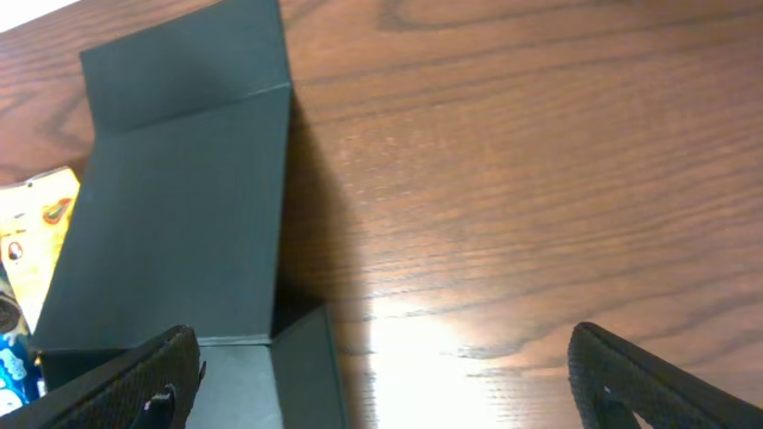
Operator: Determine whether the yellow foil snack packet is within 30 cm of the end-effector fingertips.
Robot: no
